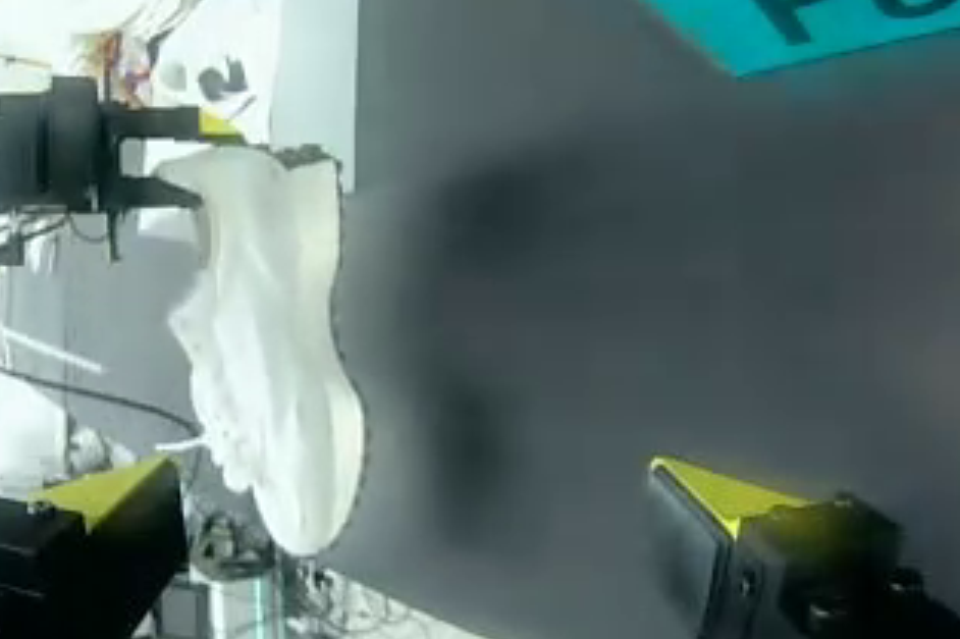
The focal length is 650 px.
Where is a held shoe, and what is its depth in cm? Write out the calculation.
Position in the image: (267, 353)
Edge pixels: (188, 360), (334, 344)
Size in pixels = sqrt((334 - 188)^2 + (360 - 344)^2) = 147 px
Actual size: about 9.8 cm
Distance = focal length * actual size / size in pixels = 650 * 9.8 / 147 = 43.3 cm
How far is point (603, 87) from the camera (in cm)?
43.0
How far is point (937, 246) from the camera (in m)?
0.26
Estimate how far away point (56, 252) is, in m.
1.84
